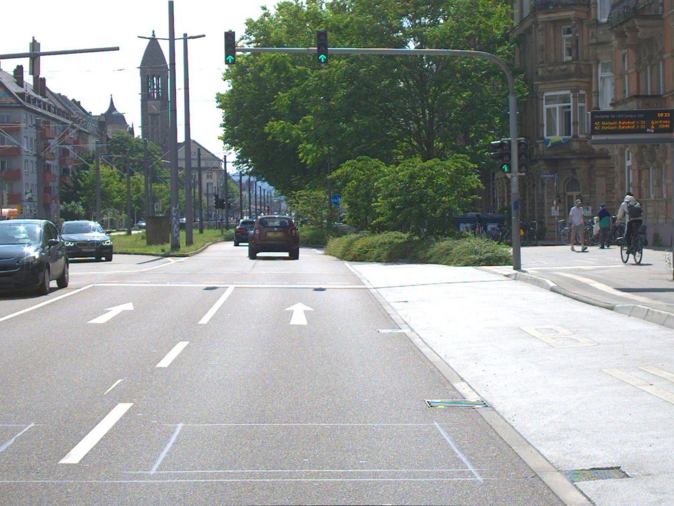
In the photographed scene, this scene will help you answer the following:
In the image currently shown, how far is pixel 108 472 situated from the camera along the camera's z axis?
346 inches

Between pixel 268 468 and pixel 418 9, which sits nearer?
pixel 268 468

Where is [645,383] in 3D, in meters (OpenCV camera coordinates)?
(2.73, 1.15, 12.79)

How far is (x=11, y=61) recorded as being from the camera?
35366 millimetres

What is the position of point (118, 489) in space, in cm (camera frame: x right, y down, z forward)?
(-124, 133, 817)

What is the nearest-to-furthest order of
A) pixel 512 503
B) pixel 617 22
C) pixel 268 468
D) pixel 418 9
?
pixel 512 503 → pixel 268 468 → pixel 617 22 → pixel 418 9

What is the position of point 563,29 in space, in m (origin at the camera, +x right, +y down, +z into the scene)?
(11.67, -11.43, 74.45)

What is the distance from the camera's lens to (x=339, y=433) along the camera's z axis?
34.4ft

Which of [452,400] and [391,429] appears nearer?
[391,429]

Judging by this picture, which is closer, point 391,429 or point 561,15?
point 391,429

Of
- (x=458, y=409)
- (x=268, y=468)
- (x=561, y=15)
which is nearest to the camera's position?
(x=268, y=468)

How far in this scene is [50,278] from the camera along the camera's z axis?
1101 inches

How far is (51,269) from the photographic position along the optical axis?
92.3ft

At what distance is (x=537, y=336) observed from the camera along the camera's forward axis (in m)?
17.9

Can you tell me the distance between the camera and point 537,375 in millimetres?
13938

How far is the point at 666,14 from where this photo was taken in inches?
2002

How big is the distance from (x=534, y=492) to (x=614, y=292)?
17302mm

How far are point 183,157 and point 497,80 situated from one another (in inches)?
1059

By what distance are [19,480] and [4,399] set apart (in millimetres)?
3800

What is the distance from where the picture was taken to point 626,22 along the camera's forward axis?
5854 cm

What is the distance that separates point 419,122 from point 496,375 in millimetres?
63938

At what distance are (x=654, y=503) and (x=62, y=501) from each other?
3.18 m

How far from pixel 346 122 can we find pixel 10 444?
64863mm
